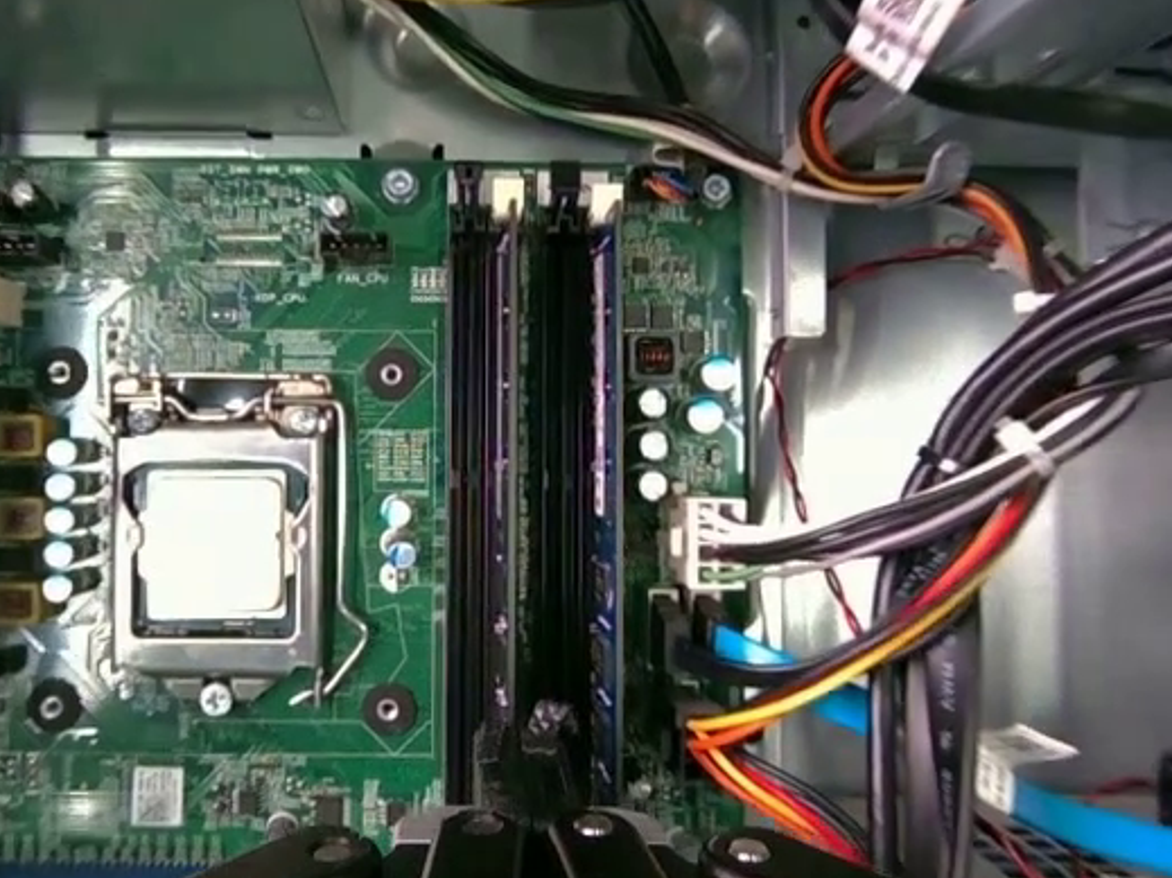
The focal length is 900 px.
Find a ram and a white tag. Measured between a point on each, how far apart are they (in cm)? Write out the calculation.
Ram: pixel (606, 472), depth: about 18.1 cm
White tag: pixel (902, 14), depth: about 13.5 cm
Offset across the image: about 8.3 cm
Depth offset = 18.1 - 13.5 = 4.6 cm
Straight-line distance = sqrt(offset across the image^2 + depth offset^2) = sqrt(8.3^2 + 4.6^2) = 9.5 cm
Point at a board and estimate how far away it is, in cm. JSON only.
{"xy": [199, 267], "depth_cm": 20.4}
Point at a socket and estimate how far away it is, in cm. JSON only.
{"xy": [215, 540], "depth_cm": 19.6}
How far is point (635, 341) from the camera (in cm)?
19.9
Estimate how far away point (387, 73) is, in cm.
21.7
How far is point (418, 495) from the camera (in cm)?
20.3
